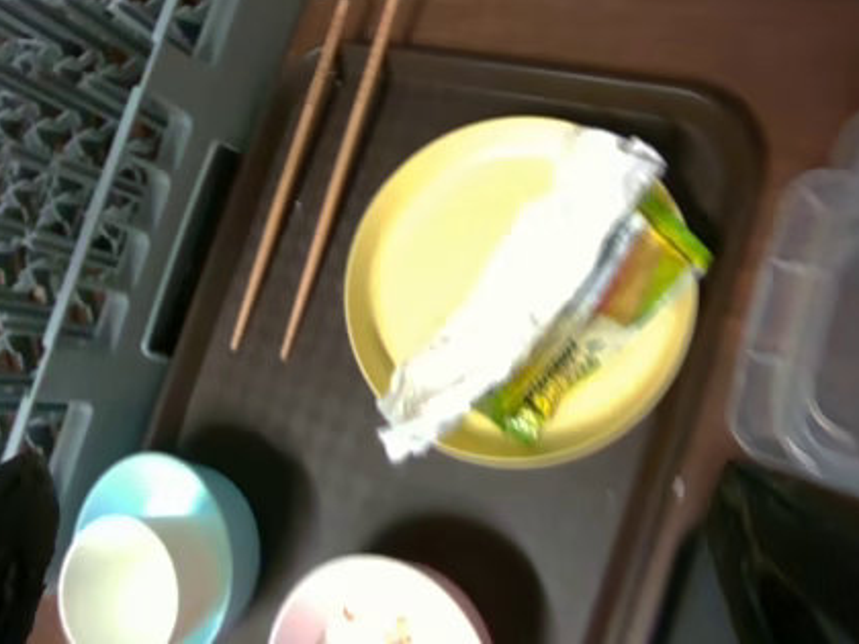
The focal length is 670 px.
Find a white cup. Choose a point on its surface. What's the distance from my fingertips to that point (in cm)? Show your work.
Where the fingertips would meet: pixel (372, 516), depth: about 9.5 cm
White cup: pixel (142, 581), depth: about 34.0 cm
Forward = object depth - fingertip depth = 34.0 - 9.5 = 24.5 cm
Right of the fingertips: about -12.0 cm
Down from the fingertips: about 12.5 cm
Straight-line distance = sqrt(forward^2 + right^2 + down^2) = sqrt(24.5^2 + (-12.0)^2 + 12.5^2) = 30.0 cm
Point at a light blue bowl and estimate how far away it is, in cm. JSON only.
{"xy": [150, 487], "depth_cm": 39.7}
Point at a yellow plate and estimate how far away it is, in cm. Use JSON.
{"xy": [450, 201], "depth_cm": 38.6}
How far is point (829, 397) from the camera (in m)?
0.292
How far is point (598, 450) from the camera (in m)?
0.332
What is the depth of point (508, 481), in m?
0.347
